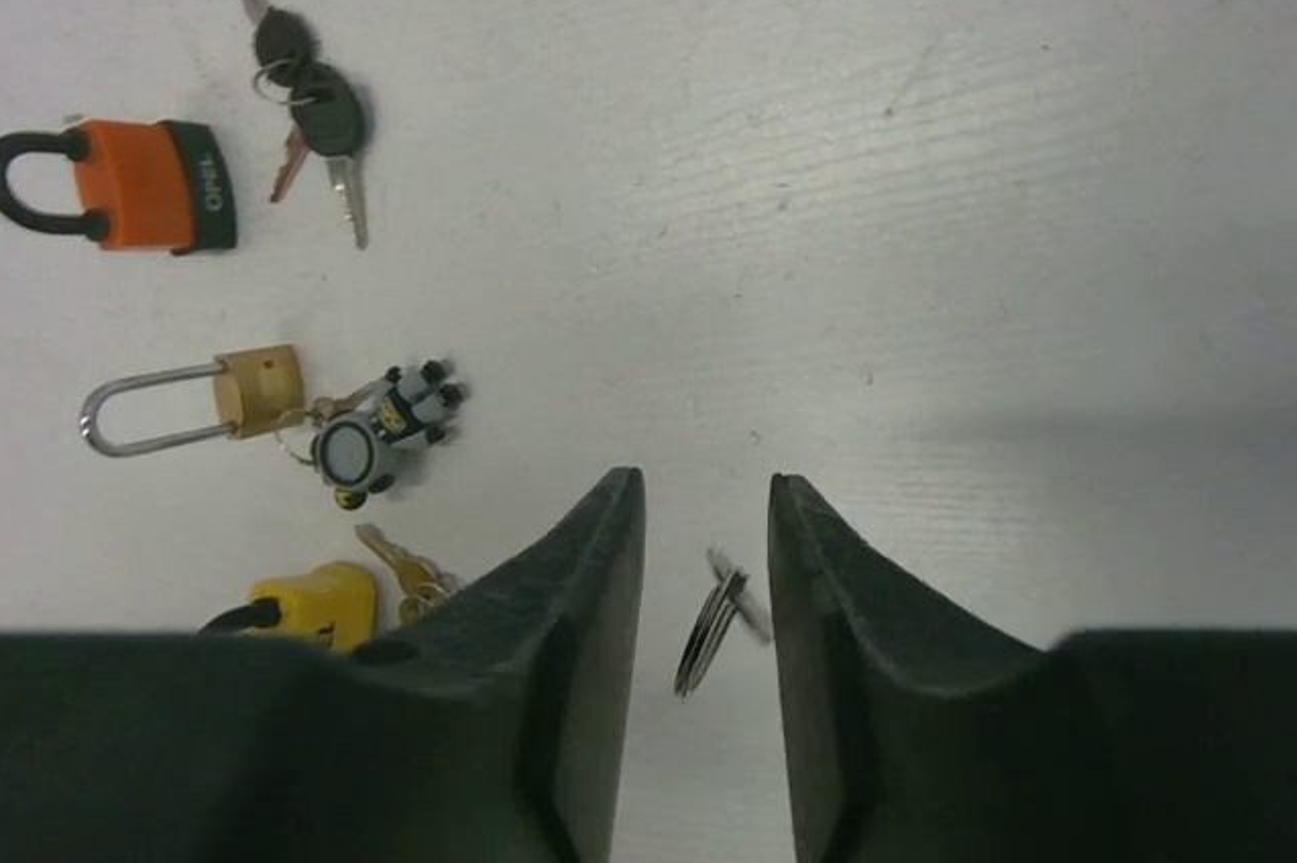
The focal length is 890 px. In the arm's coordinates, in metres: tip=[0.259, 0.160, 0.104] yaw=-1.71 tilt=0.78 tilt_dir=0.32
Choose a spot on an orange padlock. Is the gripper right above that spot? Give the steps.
Orange padlock: pixel (147, 165)
Where the gripper would land: (856, 382)
Error right in the image ~ -0.235 m
Error up in the image ~ 0.061 m
Image right, in the arm's axes = (cos(yaw), sin(yaw)) = (cos(-1.71), sin(-1.71)) = (-0.139, -0.990)
Image up, in the arm's axes = (-sin(yaw), cos(yaw)) = (0.990, -0.139)
Move = error right * image right + error up * image up = -0.235 * (-0.139, -0.990) + 0.061 * (0.990, -0.139) = (0.093, 0.224) m
Target = tip + move = (0.259, 0.160) + (0.093, 0.224) = (0.352, 0.384) m
Length of the move = sqrt(0.093**2 + 0.224**2) = 0.243 m
Lined up (within 0.02 m)? 0.243 >= 0.02, so no
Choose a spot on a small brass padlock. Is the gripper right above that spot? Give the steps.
Small brass padlock: pixel (255, 387)
Where the gripper would land: (856, 382)
Error right in the image ~ -0.204 m
Error up in the image ~ -0.013 m
Image right, in the arm's axes = (cos(yaw), sin(yaw)) = (cos(-1.71), sin(-1.71)) = (-0.139, -0.990)
Image up, in the arm's axes = (-sin(yaw), cos(yaw)) = (0.990, -0.139)
Move = error right * image right + error up * image up = -0.204 * (-0.139, -0.990) + (-0.013) * (0.990, -0.139) = (0.015, 0.204) m
Target = tip + move = (0.259, 0.160) + (0.015, 0.204) = (0.274, 0.364) m
Length of the move = sqrt(0.015**2 + 0.204**2) = 0.205 m
Lined up (within 0.02 m)? 0.205 >= 0.02, so no
